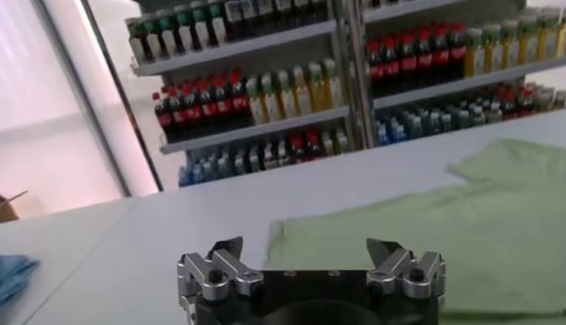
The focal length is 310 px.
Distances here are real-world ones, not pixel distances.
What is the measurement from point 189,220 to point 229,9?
0.993 m

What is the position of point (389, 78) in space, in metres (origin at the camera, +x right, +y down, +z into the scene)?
(0.469, -0.372, 1.342)

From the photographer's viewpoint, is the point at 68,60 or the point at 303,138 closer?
the point at 303,138

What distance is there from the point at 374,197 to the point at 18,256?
2.093 feet

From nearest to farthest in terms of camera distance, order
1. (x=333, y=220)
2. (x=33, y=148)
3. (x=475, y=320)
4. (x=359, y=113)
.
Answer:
(x=475, y=320), (x=333, y=220), (x=359, y=113), (x=33, y=148)

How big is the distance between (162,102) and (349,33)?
0.858m

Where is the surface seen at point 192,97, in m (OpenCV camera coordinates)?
(-0.402, -0.289, 1.367)

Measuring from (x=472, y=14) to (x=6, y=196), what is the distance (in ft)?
10.694

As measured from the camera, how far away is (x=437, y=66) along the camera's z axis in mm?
1317

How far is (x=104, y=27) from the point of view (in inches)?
69.23

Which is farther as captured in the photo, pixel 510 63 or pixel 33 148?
pixel 33 148

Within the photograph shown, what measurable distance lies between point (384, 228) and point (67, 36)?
218.0cm

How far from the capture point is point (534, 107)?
135.0cm

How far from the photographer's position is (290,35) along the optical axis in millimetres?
1266

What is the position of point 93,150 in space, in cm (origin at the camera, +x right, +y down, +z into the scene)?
(-130.1, -7.9, 210.2)

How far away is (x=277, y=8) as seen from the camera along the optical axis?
1.267m

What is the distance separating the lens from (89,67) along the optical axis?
1907 millimetres

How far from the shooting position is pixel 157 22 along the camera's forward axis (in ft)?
4.236

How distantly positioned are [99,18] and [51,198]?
4.559 feet

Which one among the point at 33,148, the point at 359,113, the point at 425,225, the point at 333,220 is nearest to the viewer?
the point at 425,225

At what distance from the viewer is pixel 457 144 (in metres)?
0.623

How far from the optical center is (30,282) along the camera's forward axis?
1.675 ft

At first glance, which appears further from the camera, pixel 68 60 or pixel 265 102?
pixel 68 60
